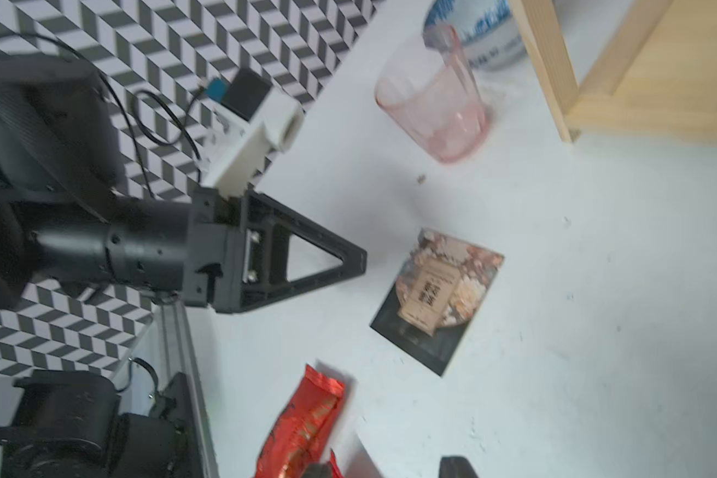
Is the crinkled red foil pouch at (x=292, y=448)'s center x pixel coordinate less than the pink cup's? Yes
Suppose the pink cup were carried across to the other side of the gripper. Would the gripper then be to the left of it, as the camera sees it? No
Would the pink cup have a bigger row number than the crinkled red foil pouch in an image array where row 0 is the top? No
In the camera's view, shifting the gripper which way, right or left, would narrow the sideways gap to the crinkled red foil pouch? Left
